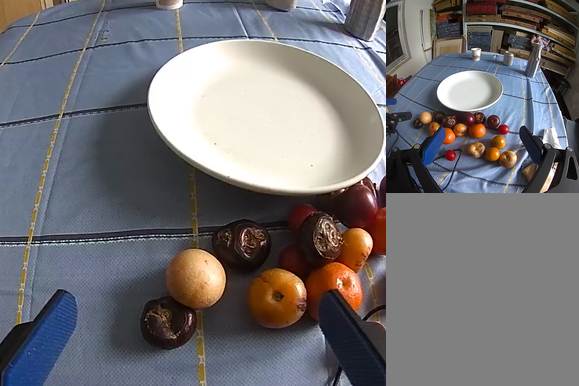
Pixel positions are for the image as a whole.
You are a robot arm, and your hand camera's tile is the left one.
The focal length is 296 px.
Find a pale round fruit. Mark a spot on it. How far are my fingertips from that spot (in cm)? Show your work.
Where the fingertips would meet: at (196, 288), depth ≈ 13.1 cm
Pale round fruit: at (195, 277), depth ≈ 19.9 cm
Forward = object depth - fingertip depth = 19.9 - 13.1 = 6.8 cm
Right of the fingertips ≈ -0.1 cm
Down from the fingertips ≈ 1.1 cm
Distance = √(forward² + right² + down²) = √(6.8² + (-0.1)² + 1.1²) = 6.9 cm
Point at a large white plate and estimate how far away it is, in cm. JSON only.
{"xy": [370, 106], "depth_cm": 28.4}
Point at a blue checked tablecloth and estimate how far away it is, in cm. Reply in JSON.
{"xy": [86, 163], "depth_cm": 28.9}
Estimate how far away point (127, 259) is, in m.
0.24
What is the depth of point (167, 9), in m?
0.47
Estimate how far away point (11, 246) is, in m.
0.24
